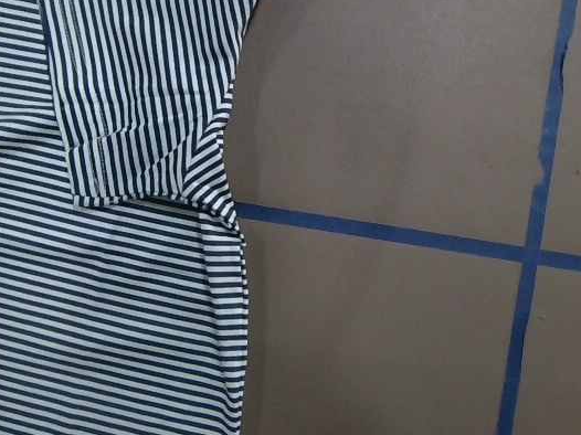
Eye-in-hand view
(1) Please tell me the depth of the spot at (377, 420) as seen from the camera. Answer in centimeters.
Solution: 32.3 cm
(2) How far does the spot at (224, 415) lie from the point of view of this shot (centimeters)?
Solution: 31.6 cm
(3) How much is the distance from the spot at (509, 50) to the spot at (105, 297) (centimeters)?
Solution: 30.1 cm
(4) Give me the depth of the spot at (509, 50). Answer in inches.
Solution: 12.6 in
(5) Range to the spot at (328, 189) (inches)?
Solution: 12.8 in
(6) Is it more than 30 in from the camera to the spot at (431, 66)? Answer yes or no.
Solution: no
